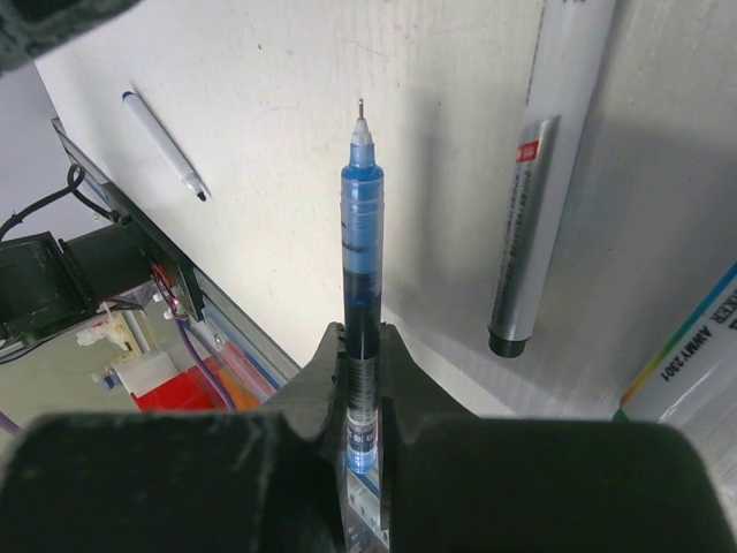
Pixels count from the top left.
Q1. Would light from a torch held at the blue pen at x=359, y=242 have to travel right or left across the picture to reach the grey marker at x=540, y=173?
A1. right

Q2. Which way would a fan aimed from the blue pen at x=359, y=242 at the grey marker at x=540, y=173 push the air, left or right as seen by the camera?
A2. right

